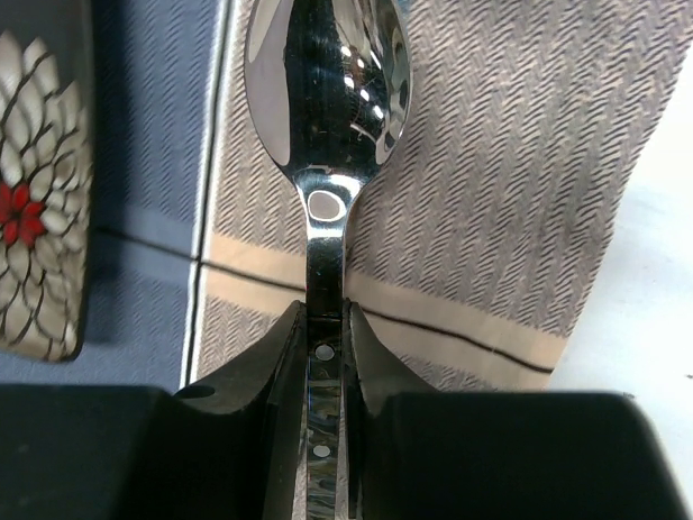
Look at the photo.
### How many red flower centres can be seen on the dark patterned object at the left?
There is one red flower centre.

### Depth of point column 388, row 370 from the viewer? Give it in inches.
3.5 inches

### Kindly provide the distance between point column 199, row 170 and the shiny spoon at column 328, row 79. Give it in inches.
3.2 inches

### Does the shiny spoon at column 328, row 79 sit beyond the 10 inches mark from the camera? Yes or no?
no

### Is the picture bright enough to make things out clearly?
Yes, it's well lit.

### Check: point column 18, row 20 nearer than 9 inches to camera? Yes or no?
yes

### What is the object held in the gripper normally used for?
It is used for eating, stirring or serving food.

